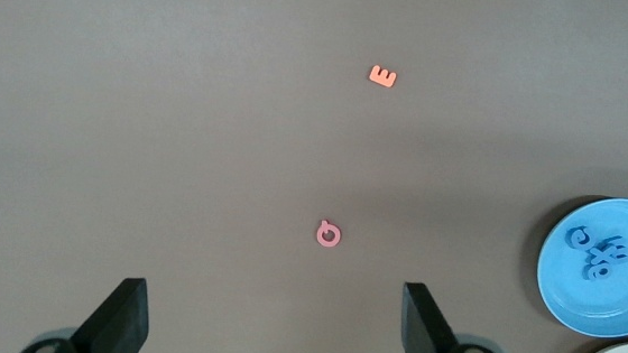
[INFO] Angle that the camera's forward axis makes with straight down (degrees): 13
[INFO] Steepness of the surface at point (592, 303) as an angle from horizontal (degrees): 2
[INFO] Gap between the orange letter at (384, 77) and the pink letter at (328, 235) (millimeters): 200
